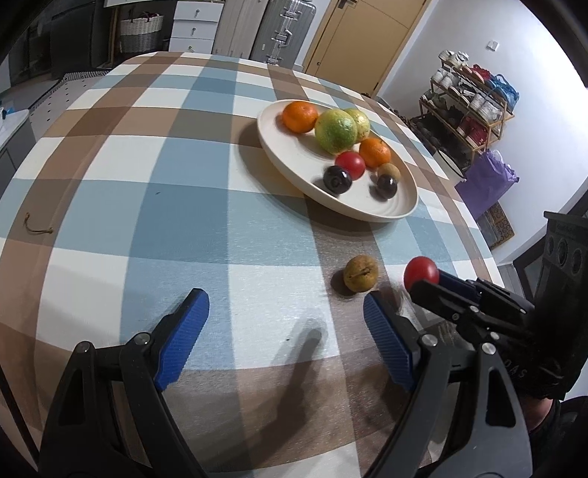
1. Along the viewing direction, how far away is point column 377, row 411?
About 12.7 cm.
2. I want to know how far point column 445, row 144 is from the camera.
About 141.8 cm.
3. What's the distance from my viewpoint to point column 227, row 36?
About 124.4 cm.
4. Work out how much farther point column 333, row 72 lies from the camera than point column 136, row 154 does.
About 179.8 cm.
